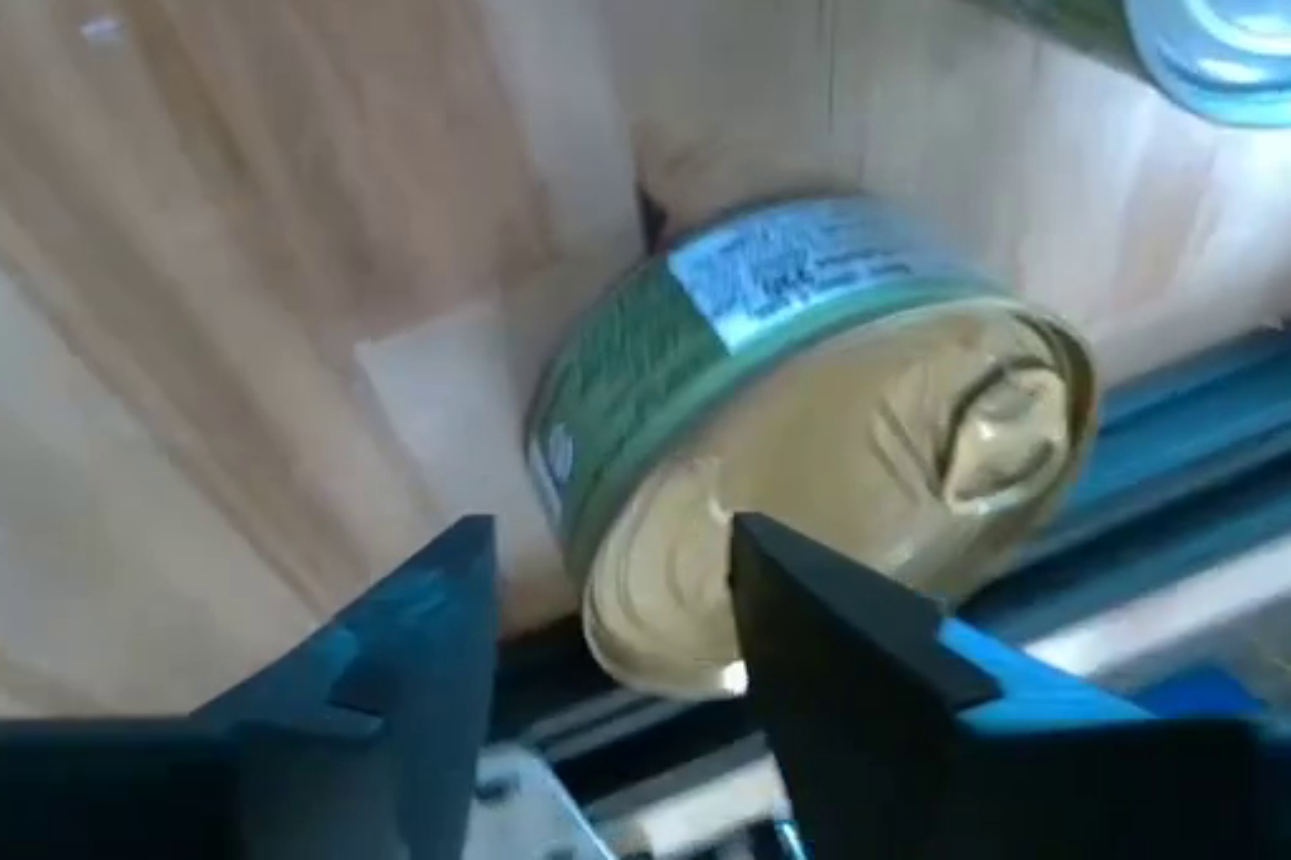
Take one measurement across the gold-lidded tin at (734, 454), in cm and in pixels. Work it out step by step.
True size ~ 7.8 cm
Edges: (555, 532), (1051, 318)
Size in pixels = sqrt((1051 - 555)**2 + (532 - 318)**2) = 540 px
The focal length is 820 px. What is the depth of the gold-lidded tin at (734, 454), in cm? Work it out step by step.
Depth = focal length * true size / size in pixels = 820 * 7.8 / 540 = 11.8 cm
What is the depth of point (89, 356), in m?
0.109
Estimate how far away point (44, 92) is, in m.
0.087
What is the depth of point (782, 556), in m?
0.090
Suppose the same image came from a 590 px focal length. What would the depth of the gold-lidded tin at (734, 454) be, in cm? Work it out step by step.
Depth = focal length * true size / size in pixels = 590 * 7.8 / 540 = 8.5 cm
